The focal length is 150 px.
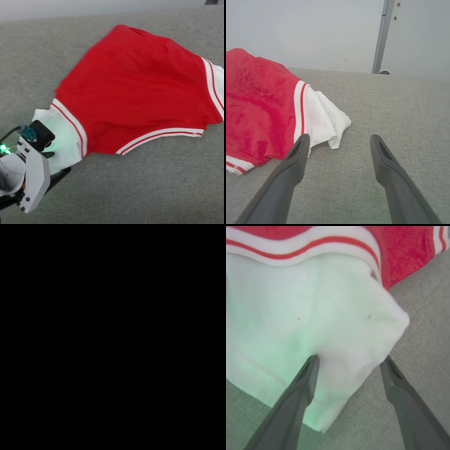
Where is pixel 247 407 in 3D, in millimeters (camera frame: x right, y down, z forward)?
(-63, 49, 112)

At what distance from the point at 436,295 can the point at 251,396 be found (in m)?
0.17

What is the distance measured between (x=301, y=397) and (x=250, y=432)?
0.232 ft

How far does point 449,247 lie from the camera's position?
0.413ft

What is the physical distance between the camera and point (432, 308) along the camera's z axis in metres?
0.13

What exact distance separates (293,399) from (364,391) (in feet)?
0.22

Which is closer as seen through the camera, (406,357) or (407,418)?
(407,418)

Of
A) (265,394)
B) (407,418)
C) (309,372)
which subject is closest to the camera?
(407,418)

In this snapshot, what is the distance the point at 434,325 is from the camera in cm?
12.7

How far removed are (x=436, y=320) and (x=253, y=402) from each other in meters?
0.16

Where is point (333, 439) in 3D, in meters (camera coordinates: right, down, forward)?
(-0.004, 0.078, 0.120)

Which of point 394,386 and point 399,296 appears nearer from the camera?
point 394,386

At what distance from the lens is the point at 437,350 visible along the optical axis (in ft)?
0.42

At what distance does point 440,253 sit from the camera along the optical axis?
0.13m

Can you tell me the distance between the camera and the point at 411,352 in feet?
0.41

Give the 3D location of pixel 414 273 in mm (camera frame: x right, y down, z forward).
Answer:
(65, -55, 123)

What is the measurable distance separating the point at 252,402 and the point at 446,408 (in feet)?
0.54

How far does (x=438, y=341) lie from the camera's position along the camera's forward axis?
0.421 feet

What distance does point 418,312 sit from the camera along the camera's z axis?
0.12 m

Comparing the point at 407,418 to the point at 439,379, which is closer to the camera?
the point at 407,418

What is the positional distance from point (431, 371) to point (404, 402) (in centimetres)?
8.1

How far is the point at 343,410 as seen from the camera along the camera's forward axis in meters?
0.12

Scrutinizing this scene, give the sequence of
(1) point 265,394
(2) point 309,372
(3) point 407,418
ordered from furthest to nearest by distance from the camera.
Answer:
(1) point 265,394
(2) point 309,372
(3) point 407,418
